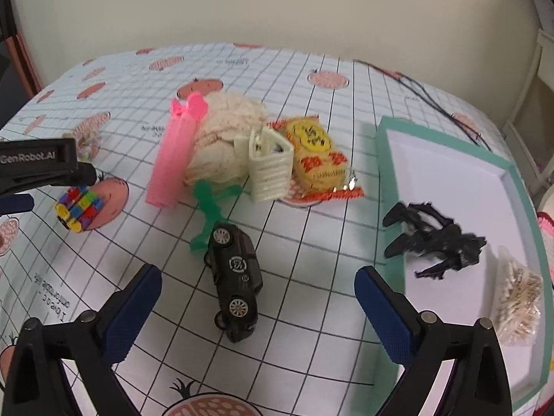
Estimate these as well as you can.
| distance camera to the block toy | 160 millimeters |
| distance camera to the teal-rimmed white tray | 177 millimeters |
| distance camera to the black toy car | 123 millimeters |
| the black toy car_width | 28 millimeters |
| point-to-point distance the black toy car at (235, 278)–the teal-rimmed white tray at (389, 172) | 149 millimeters |
